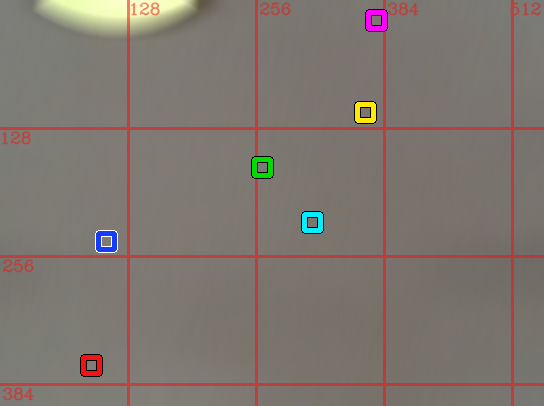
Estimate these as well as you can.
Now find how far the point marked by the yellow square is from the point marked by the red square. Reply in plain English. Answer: The distance is about 0.288 metres.
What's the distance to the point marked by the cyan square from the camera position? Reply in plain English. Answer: The camera is 0.587 metres from the point marked by the cyan square.
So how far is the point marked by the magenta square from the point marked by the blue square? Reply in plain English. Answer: Just about 0.249 metres.
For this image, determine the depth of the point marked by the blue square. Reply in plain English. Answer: Approximately 0.599 metres.
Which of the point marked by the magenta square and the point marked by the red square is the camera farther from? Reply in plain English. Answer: The point marked by the red square is the more distant one.
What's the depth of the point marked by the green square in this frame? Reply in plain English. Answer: Maybe 0.575 metres.
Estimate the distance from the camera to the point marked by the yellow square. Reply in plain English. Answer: Depth: 0.558 metres.
